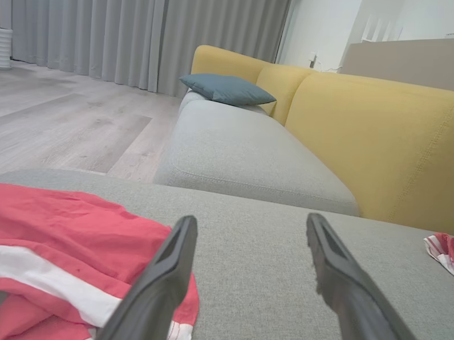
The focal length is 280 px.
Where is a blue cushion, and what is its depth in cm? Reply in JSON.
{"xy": [231, 90], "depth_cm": 168.0}
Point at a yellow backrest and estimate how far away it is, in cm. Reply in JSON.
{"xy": [416, 143], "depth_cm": 69.0}
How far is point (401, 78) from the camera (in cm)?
124.7
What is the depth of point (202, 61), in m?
2.698
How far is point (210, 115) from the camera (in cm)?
116.5
